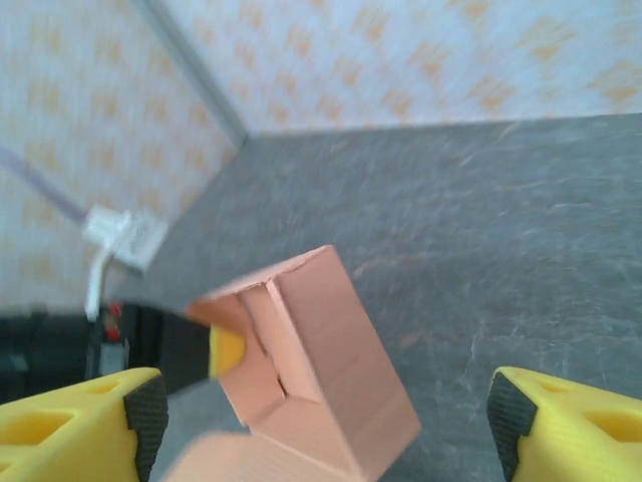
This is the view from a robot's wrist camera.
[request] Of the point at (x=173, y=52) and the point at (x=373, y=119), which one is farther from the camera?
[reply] the point at (x=173, y=52)
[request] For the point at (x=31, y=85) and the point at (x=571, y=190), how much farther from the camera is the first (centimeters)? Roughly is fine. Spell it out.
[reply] twenty-one centimetres
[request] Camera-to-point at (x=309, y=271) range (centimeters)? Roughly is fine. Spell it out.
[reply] eighteen centimetres
